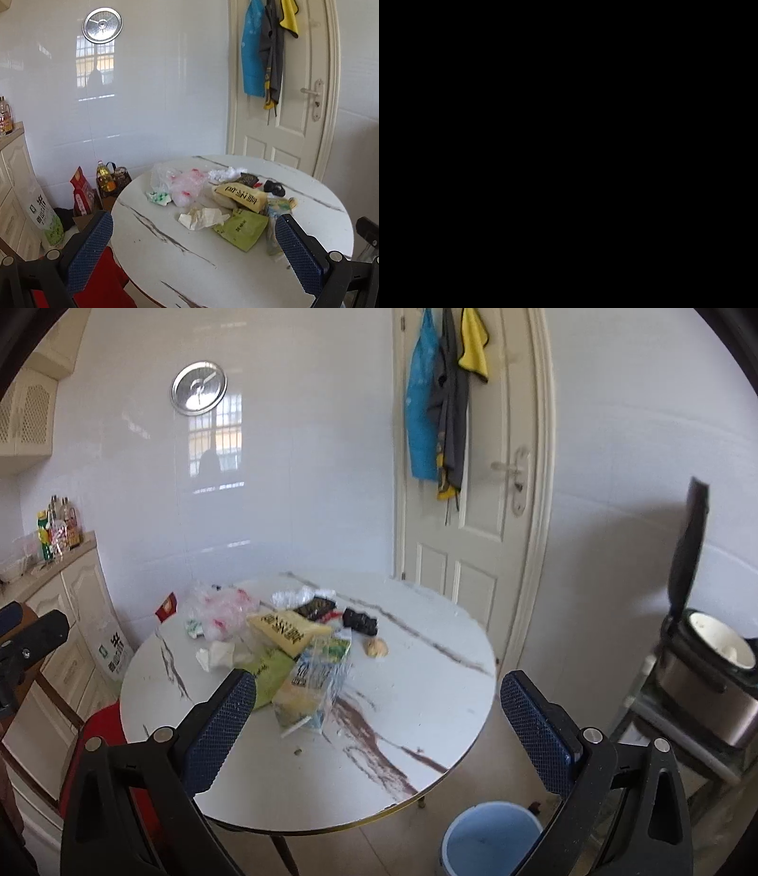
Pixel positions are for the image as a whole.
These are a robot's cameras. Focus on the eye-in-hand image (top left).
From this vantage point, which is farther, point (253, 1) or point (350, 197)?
point (253, 1)

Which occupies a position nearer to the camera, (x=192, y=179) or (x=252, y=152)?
(x=192, y=179)

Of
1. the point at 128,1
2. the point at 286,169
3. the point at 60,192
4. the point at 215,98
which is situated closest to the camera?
the point at 286,169

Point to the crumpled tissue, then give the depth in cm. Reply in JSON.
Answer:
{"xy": [204, 217], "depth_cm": 36.5}

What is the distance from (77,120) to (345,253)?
141.6 cm

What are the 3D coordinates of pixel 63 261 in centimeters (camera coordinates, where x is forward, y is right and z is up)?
(6.3, -5.6, -4.7)

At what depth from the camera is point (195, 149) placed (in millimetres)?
1616

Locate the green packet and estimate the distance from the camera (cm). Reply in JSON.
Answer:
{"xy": [240, 228], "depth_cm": 32.4}

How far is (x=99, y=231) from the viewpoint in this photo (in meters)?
0.092

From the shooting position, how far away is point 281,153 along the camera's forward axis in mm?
1197

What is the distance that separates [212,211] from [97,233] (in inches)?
12.03

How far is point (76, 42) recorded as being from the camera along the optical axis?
936 millimetres

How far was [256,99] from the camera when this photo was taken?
1311 mm

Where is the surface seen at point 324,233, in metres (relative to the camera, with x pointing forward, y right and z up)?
(0.290, 0.264, -0.155)

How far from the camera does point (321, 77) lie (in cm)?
80.5

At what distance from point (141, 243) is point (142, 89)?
1150 mm

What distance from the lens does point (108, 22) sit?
97.6 cm

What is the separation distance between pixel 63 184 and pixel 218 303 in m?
1.384

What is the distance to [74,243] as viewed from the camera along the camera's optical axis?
0.247ft
